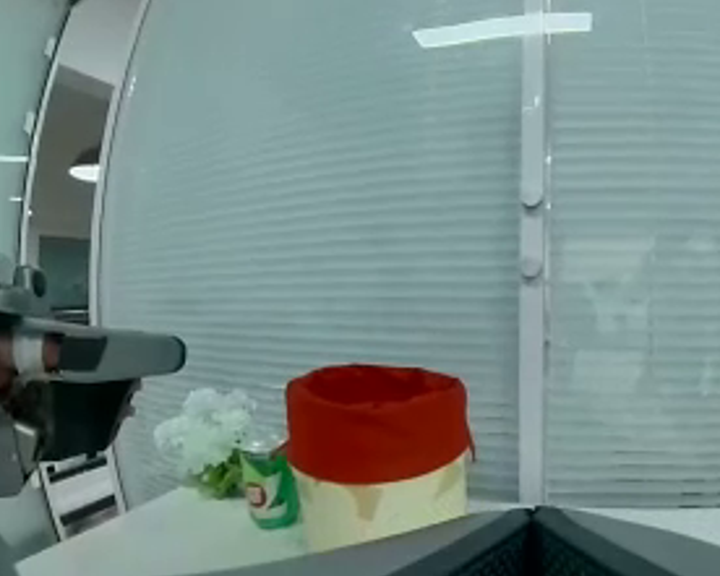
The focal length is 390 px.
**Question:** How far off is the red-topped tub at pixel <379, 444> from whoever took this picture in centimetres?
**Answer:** 32.1

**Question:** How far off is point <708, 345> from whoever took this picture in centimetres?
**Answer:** 35.3

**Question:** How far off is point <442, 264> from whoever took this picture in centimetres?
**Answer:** 56.4

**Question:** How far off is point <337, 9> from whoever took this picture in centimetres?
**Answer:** 70.1

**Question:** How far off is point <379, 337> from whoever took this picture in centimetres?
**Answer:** 61.8

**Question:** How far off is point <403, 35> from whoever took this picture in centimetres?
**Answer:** 62.1

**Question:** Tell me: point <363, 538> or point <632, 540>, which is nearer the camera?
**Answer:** point <632, 540>

